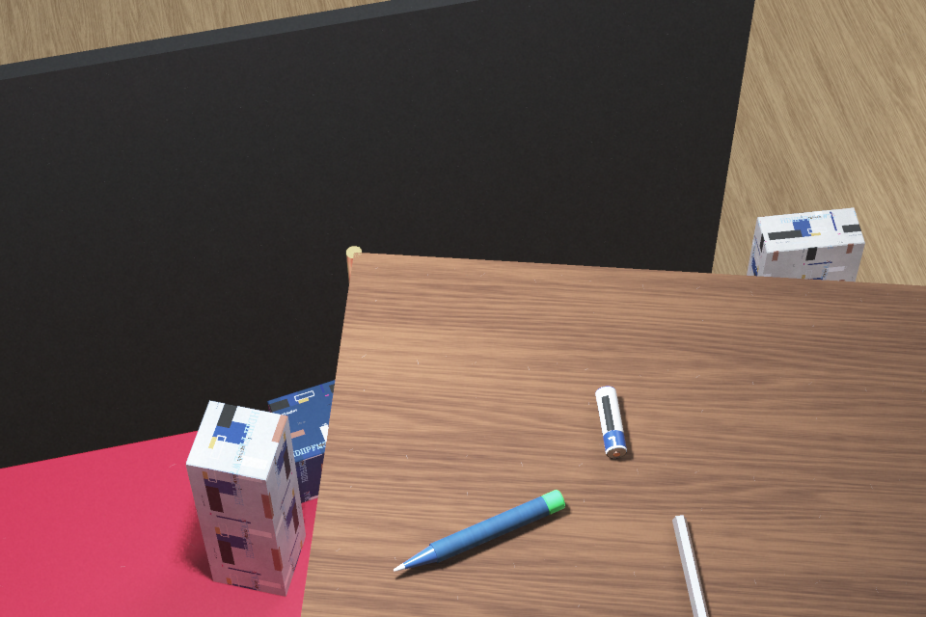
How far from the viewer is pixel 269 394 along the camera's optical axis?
2340mm

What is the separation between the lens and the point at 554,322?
134.8 centimetres

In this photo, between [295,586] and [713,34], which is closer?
[295,586]

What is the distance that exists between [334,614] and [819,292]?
42.3 centimetres

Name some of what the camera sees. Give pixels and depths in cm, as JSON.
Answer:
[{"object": "marker", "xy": [487, 530], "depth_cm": 123.3}]

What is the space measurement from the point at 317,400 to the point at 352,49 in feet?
1.315

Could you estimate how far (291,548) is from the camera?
5.364 feet

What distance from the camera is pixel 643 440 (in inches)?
50.73

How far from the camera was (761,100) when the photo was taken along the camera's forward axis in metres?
3.136

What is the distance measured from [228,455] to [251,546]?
0.382ft

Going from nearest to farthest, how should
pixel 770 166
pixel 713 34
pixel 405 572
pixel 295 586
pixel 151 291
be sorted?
pixel 405 572 < pixel 295 586 < pixel 713 34 < pixel 151 291 < pixel 770 166

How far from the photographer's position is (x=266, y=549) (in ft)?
5.207

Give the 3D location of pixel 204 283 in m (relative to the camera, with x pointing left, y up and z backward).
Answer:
(0.292, 0.028, -2.139)

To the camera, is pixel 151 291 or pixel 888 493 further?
pixel 151 291

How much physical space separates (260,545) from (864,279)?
5.134ft

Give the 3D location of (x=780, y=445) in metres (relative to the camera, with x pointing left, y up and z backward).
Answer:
(-0.215, -0.093, -1.285)

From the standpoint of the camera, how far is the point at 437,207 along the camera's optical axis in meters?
2.125

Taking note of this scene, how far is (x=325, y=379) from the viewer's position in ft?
7.680
